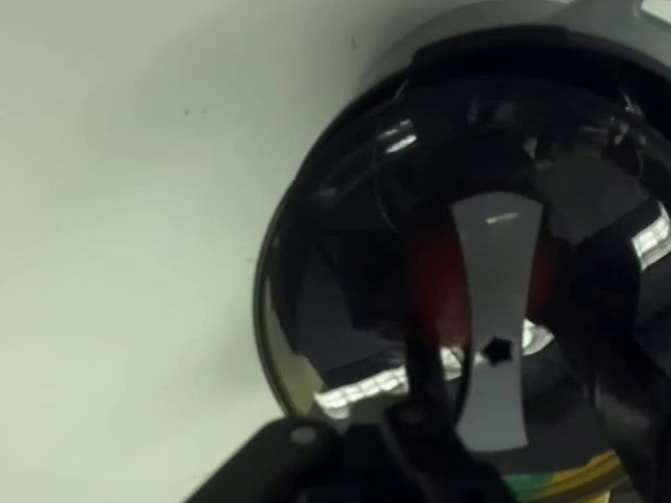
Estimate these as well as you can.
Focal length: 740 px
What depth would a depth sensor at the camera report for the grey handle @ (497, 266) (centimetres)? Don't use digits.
fifteen centimetres
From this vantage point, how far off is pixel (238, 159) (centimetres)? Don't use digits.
twenty-six centimetres
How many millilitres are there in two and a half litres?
2,500 millilitres
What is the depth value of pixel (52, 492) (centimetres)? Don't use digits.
thirty-three centimetres
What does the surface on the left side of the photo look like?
A plain, whitish surface
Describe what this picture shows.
A close view from above shows a dark, glossy, round lid-like object with a grey handle on a pale surface, with blurry black gripper parts at the bottom.
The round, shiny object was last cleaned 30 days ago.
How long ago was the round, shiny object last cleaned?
30 days ago
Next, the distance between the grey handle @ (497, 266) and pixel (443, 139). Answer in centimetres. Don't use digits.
three centimetres
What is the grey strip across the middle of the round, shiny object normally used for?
Gripping and lifting it
